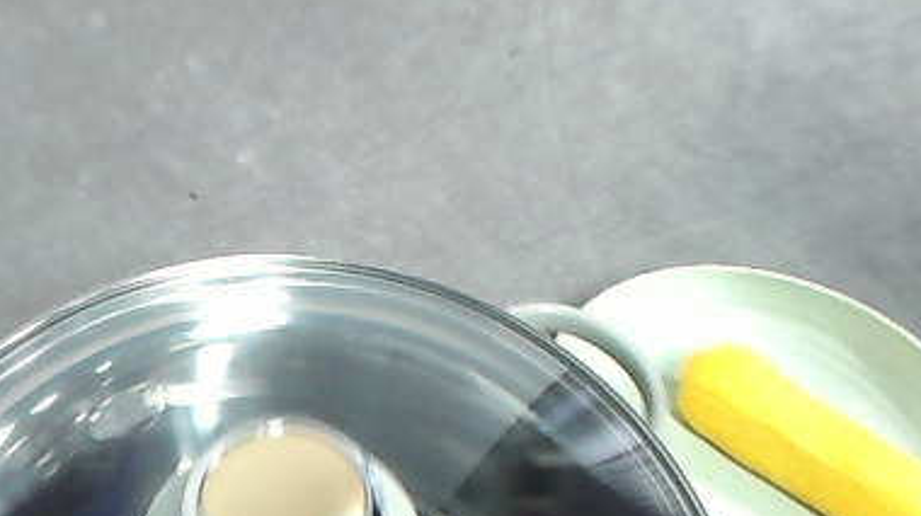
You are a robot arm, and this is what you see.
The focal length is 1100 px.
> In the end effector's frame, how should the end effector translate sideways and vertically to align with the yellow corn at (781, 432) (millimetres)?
Right by 191 millimetres, down by 165 millimetres.
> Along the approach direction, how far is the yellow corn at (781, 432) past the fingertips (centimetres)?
28.9 centimetres.
